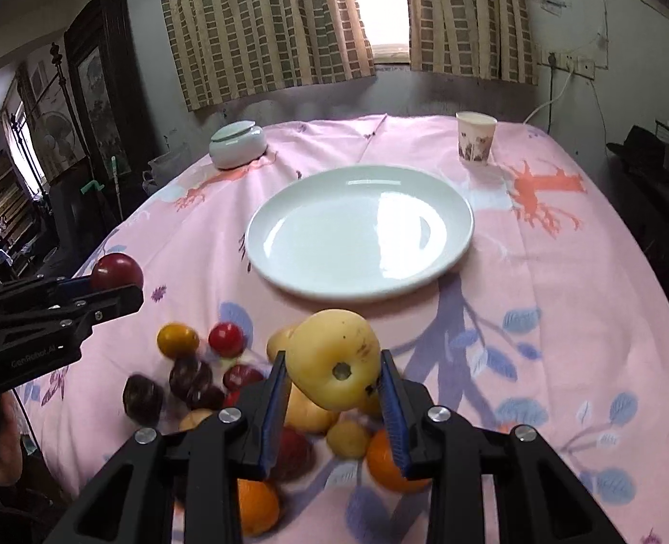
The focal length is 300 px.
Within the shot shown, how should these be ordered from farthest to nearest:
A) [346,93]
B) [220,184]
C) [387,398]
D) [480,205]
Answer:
[346,93], [220,184], [480,205], [387,398]

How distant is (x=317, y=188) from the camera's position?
0.41 metres

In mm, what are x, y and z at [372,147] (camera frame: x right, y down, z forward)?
(75, -248, 548)

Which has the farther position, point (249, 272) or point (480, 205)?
point (480, 205)

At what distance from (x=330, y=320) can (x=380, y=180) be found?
333mm

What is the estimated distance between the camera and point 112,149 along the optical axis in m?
1.29

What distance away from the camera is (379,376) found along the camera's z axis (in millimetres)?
104

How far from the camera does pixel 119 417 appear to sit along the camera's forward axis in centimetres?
20.3

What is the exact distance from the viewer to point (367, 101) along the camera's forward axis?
1.08 metres

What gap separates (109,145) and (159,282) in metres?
1.66

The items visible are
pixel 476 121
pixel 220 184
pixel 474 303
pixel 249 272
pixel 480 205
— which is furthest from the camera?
pixel 220 184

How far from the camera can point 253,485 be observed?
0.431 ft

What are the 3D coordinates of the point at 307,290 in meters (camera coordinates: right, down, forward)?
(-0.022, 0.015, 0.244)

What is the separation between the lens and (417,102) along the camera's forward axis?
3.332 feet

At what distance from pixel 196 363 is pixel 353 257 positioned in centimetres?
18.7

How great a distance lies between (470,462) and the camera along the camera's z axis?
0.05 m

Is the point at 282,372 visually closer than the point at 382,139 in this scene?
Yes

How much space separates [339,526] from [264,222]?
1.069ft

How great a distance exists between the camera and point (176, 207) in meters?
0.51

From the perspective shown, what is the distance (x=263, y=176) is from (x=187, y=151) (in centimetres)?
85.7

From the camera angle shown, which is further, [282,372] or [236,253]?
[236,253]

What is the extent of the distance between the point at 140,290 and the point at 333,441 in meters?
0.16

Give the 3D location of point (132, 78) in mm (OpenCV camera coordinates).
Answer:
(-1146, -1120, 1103)
